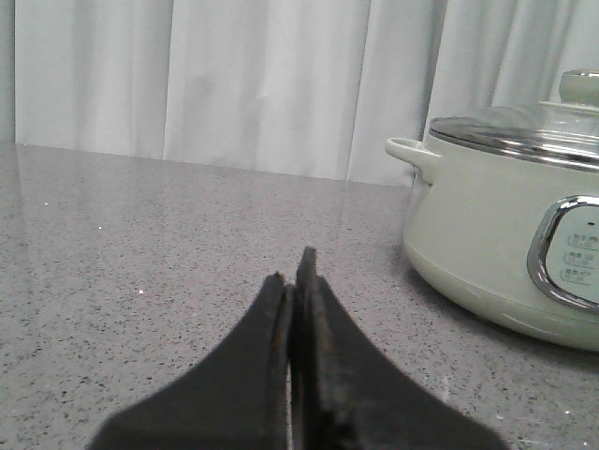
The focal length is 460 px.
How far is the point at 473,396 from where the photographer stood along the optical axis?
271 mm

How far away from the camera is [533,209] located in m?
0.30

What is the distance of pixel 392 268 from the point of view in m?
0.44

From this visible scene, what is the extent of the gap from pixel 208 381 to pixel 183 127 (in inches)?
28.97

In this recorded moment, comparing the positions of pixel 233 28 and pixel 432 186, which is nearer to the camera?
pixel 432 186

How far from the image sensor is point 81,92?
750mm

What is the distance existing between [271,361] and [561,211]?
0.882ft

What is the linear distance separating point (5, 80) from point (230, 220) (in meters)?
0.50

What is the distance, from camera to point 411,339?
0.32 metres

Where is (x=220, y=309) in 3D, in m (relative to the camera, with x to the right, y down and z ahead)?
(-0.058, 0.076, 0.333)

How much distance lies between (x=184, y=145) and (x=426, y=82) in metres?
0.41

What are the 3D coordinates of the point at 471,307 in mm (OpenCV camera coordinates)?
(127, 77, 342)

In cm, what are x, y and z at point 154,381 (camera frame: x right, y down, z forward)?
(-8.0, 9.7, 25.5)

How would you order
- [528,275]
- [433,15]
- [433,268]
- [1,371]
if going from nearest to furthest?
[1,371] → [528,275] → [433,268] → [433,15]

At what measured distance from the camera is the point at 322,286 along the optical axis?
0.12 m

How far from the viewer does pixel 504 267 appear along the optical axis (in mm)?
315

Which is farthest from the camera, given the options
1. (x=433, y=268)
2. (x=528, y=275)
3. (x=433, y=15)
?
(x=433, y=15)

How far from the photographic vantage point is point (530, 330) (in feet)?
1.04

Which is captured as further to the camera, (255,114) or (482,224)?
(255,114)

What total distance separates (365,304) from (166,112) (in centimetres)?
52.9

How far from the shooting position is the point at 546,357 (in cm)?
32.0

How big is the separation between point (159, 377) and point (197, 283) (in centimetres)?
11.6

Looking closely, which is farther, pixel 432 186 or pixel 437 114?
pixel 437 114
